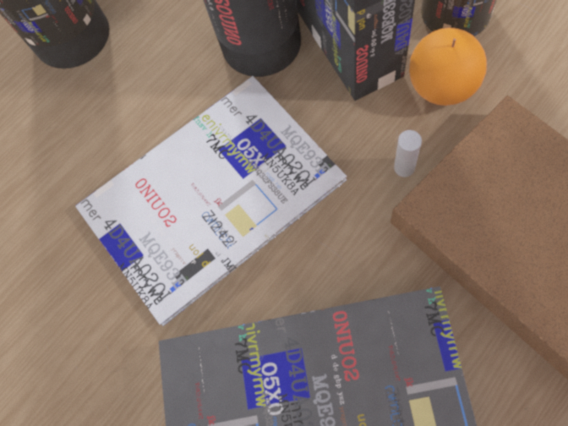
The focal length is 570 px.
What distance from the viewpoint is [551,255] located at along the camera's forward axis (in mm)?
474

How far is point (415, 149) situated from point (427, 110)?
9.5 cm

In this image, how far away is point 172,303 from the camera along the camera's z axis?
0.529 meters

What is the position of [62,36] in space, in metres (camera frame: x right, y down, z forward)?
(-0.226, -0.180, 0.597)

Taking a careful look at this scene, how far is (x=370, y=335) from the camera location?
1.576 ft

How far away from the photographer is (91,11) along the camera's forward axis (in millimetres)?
611

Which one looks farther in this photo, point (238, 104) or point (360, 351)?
point (238, 104)

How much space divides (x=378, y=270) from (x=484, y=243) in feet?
0.324

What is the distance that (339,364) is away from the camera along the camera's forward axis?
0.475 metres

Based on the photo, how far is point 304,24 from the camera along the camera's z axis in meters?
0.628

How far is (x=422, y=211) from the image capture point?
500 mm

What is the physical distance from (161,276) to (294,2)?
0.955ft

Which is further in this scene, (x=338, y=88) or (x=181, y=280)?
(x=338, y=88)

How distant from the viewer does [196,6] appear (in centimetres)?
65.3

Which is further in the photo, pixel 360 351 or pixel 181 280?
pixel 181 280

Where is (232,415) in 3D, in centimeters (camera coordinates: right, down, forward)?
(-4.2, 16.6, 47.2)

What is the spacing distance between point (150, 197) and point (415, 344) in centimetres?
28.6

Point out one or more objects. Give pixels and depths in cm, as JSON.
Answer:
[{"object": "cylinder", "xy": [407, 153], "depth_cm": 50.6}, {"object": "box", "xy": [549, 243], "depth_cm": 47.8}, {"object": "book", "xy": [209, 198], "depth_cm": 56.0}]
